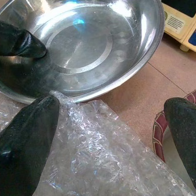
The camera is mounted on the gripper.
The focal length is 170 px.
[request] depth of the bowl seen at 85,45
[reply] 0.171 metres
[request] Can you estimate how far the bowl seen at 85,45 is from the spot at pixel 5,27?
[reply] 0.072 metres
[request] Camera-to-spot at pixel 13,27 range?
[reply] 0.143 metres
[request] Compared with the spot at pixel 62,33, is the spot at pixel 5,27 closer to the camera? Reply YES or NO.
[reply] YES
[request] Given the spot at pixel 37,116 and the spot at pixel 134,122, return the one farther from the camera.
[reply] the spot at pixel 134,122
[request] Find the depth of the spot at pixel 95,61.
[reply] 0.160 metres
[request] Need depth of the spot at pixel 58,41 from the camera.
[reply] 0.181 metres
